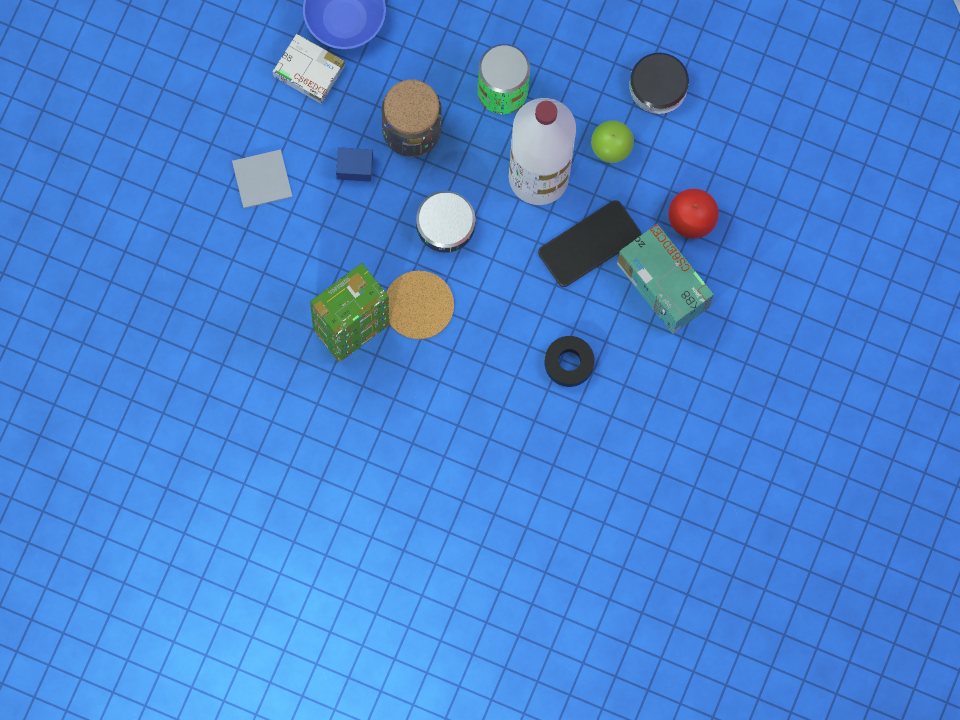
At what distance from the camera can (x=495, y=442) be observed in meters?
5.253

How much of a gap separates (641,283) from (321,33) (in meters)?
0.601

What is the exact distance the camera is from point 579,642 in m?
5.187

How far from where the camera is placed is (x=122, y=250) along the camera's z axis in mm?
5310

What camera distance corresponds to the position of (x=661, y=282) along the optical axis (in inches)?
206.17

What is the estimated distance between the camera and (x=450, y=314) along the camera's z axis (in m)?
5.292

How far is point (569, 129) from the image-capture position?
5.104 meters

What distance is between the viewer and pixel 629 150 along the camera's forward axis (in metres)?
5.319

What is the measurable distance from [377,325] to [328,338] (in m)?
0.078

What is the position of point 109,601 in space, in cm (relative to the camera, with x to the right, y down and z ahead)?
(-52.1, 34.0, 518.9)

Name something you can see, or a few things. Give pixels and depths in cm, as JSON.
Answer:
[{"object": "block", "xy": [354, 164], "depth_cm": 531.2}]

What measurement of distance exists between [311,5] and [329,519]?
2.493ft

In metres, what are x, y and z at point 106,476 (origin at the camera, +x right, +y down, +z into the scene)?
(-0.529, 0.165, 5.231)

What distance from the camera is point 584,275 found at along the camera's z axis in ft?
17.433

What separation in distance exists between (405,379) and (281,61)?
50.2 centimetres
